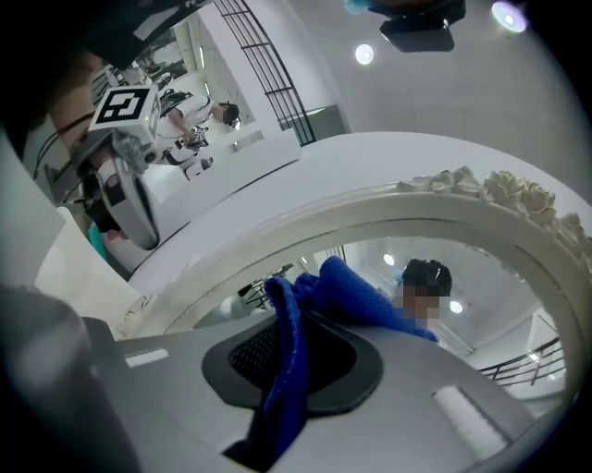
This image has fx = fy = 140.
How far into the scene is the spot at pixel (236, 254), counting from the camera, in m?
0.192
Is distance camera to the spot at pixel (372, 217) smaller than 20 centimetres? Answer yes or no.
yes
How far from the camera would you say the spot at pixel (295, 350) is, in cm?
8.1
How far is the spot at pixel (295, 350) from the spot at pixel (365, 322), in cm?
5.1
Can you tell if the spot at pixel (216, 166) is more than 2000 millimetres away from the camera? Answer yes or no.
no
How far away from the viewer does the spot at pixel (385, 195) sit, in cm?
15.4
